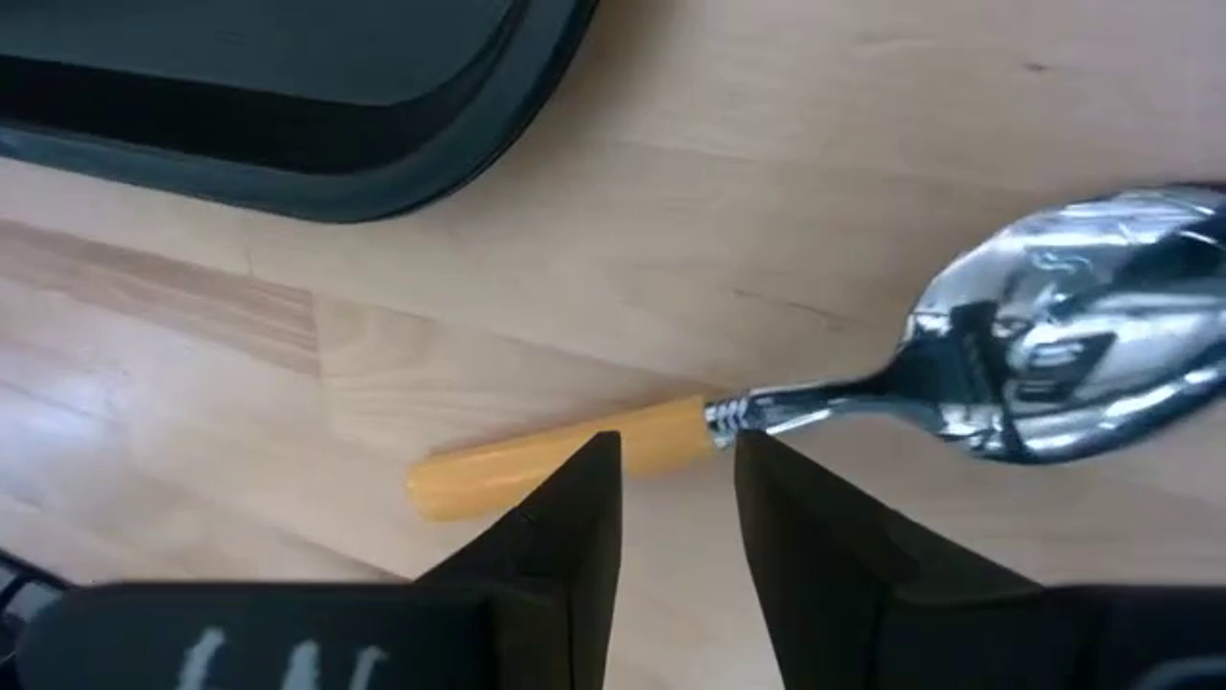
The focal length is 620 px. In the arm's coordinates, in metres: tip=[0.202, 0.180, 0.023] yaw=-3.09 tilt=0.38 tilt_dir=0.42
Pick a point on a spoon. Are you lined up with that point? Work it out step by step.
Spoon: pixel (1062, 353)
Going straight down, the gripper lands at: (714, 377)
Gap right in the image ≈ 0.058 m
Gap up in the image ≈ 0.020 m
Image right, in the arm's axes = (cos(yaw), sin(yaw)) = (cos(-3.09), sin(-3.09)) = (-0.999, -0.052)
Image up, in the arm's axes = (-sin(yaw), cos(yaw)) = (0.052, -0.999)
Move = gap right * image right + gap up * image up = 0.058 * (-0.999, -0.052) + 0.020 * (0.052, -0.999) = (-0.057, -0.023) m
Target = tip + move = (0.202, 0.180) + (-0.057, -0.023) = (0.145, 0.157) m
Length of the move = sqrt((-0.057)^2 + (-0.023)^2) = 0.061 m
Lined up (within 0.02 m)? 0.061 >= 0.02, so no
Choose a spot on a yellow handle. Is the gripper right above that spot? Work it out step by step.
Yellow handle: pixel (479, 480)
Going straight down, the gripper lands at: (714, 377)
Gap right in the image ≈ -0.056 m
Gap up in the image ≈ -0.037 m
Image right, in the arm's axes = (cos(yaw), sin(yaw)) = (cos(-3.09), sin(-3.09)) = (-0.999, -0.052)
Image up, in the arm's axes = (-sin(yaw), cos(yaw)) = (0.052, -0.999)
Move = gap right * image right + gap up * image up = -0.056 * (-0.999, -0.052) + (-0.037) * (0.052, -0.999) = (0.054, 0.040) m
Target = tip + move = (0.202, 0.180) + (0.054, 0.040) = (0.256, 0.220) m
Length of the move = sqrt(0.054^2 + 0.040^2) = 0.067 m
Lined up (within 0.02 m)? 0.067 >= 0.02, so no
